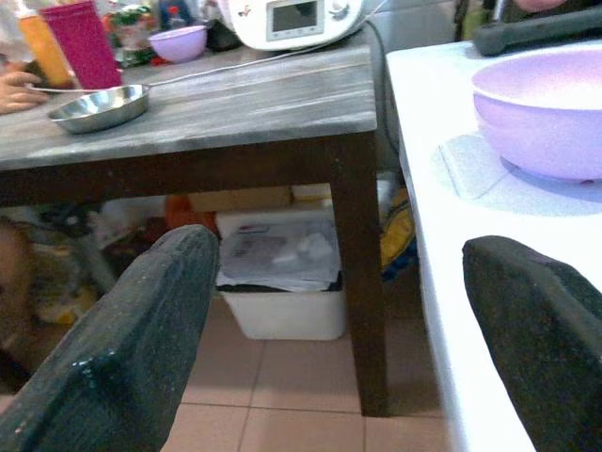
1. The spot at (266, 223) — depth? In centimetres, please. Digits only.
107.9
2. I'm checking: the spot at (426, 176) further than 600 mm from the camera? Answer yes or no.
no
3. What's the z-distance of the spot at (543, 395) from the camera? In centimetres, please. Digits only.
7.0
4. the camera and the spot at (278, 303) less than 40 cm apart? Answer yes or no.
no
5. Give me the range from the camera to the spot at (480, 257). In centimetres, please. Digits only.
9.4
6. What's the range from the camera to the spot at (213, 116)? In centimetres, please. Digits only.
51.1
